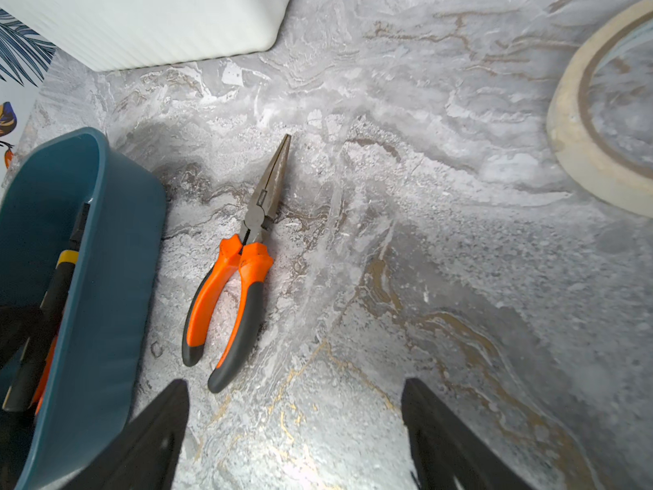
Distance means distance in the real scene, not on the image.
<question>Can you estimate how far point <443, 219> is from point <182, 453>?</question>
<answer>0.215m.</answer>
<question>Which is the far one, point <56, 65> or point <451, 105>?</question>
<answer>Point <56, 65>.</answer>
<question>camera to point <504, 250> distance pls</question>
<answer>0.144m.</answer>
